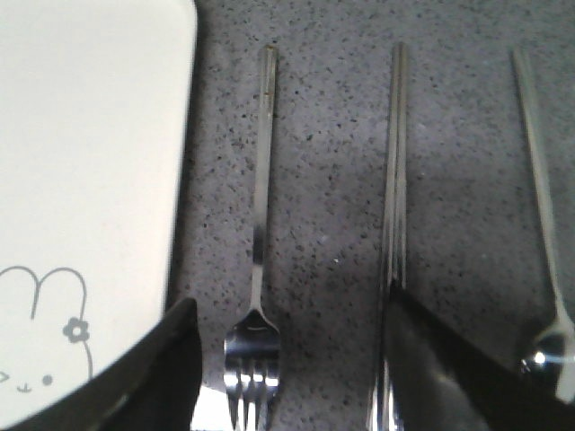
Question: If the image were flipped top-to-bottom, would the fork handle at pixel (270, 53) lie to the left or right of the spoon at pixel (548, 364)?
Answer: left

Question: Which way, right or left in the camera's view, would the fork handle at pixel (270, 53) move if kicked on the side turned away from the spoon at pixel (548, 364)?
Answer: right

